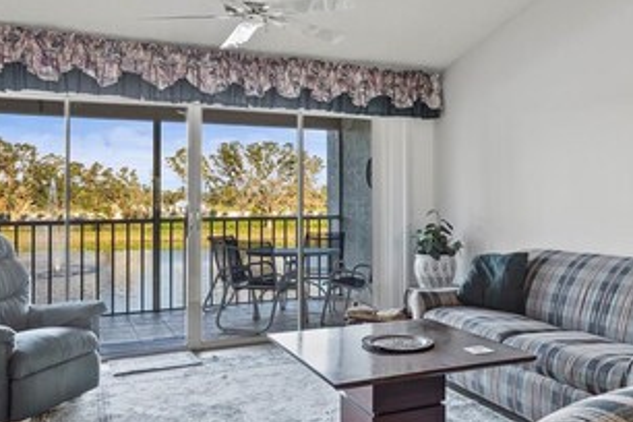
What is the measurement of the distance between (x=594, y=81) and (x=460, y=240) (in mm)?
1881

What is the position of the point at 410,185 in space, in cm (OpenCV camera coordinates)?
(86, -23, 570)

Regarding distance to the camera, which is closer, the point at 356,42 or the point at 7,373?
the point at 7,373

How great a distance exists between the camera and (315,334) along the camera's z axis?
303 cm

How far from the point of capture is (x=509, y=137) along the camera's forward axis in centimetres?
483

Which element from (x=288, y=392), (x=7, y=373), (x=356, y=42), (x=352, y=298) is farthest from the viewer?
(x=352, y=298)

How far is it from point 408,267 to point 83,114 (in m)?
2.94

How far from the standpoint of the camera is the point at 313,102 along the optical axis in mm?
5267

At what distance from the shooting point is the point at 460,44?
5.18 m

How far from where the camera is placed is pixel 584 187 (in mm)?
4124

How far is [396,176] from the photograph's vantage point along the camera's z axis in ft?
18.6

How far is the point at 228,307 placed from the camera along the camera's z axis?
601 cm

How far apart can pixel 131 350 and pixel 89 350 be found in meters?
1.36

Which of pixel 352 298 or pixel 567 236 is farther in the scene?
pixel 352 298

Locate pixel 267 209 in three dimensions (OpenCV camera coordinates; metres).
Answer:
(-0.41, -0.01, 5.79)

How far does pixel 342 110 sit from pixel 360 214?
39.1 inches

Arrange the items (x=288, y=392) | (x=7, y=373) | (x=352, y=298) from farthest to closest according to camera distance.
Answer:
(x=352, y=298) > (x=288, y=392) > (x=7, y=373)

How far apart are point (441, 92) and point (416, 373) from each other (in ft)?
12.5

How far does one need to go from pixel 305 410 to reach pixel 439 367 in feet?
4.56

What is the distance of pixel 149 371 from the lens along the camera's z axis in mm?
4508

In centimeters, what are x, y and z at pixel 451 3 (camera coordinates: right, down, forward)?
(98, -148, 452)

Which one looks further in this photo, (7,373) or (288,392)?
(288,392)

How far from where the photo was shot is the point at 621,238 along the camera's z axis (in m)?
3.83
